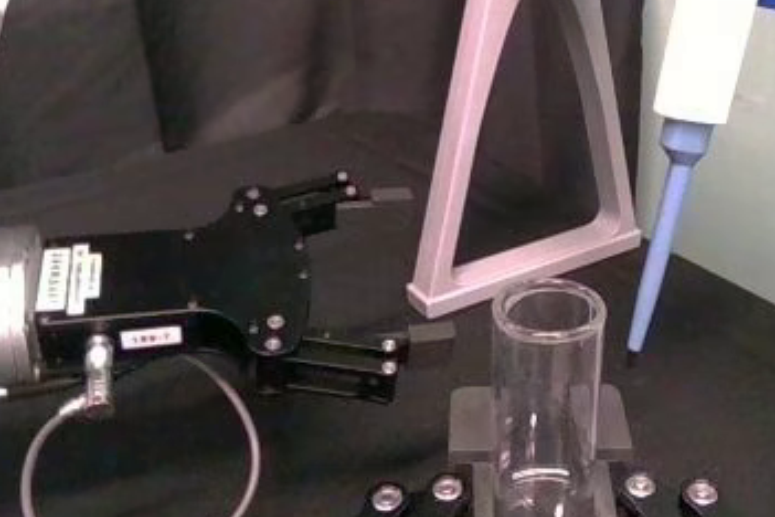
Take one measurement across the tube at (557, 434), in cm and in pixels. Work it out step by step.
Real span ~ 1.6 cm
Edges: (497, 434), (595, 434)
Span in the image = 595 - 497 = 98 px
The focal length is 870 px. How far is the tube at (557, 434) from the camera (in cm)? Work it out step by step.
Distance = focal length * real span / span in the image = 870 * 1.6 / 98 = 14.2 cm
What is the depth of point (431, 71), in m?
0.846
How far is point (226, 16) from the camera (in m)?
0.760
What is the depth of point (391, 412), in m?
0.435
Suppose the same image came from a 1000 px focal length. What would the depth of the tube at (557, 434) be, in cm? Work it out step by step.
Distance = focal length * real span / span in the image = 1000 * 1.6 / 98 = 16.3 cm
